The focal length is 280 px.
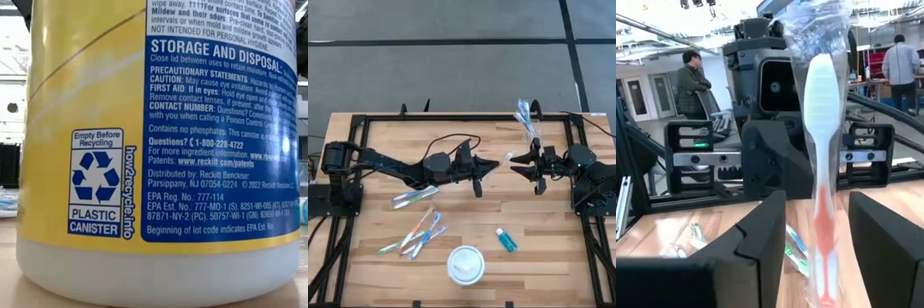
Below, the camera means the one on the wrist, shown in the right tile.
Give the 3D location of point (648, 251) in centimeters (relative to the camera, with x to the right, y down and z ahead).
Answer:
(-23.3, 19.0, 55.8)

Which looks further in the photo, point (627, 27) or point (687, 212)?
point (627, 27)

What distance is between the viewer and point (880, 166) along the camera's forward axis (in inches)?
9.51

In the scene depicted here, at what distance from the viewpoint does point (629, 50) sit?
185.24 inches

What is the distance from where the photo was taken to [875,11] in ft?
16.130

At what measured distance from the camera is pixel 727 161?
0.216 m

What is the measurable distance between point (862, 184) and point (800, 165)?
4.10 inches

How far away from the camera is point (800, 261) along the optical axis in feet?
1.460

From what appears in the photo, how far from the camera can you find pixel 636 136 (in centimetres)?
68.3

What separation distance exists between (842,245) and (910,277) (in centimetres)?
44.3

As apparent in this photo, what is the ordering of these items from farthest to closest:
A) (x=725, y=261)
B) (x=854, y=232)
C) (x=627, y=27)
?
1. (x=627, y=27)
2. (x=854, y=232)
3. (x=725, y=261)

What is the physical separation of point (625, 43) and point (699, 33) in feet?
3.881

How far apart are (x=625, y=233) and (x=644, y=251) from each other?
12.6 cm

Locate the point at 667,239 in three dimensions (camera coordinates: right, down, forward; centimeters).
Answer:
(-20.9, 17.7, 59.1)

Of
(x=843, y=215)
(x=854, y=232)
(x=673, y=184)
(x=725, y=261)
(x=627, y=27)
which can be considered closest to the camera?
(x=725, y=261)

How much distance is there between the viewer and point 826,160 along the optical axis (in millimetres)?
109

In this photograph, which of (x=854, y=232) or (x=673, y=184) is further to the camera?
(x=673, y=184)

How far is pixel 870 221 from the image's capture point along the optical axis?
0.080 metres

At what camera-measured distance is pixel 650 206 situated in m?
0.741

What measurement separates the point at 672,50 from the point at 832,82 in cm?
518.9

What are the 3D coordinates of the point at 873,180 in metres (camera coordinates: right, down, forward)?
(0.093, 0.024, 0.244)

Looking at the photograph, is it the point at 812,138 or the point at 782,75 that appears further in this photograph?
the point at 782,75
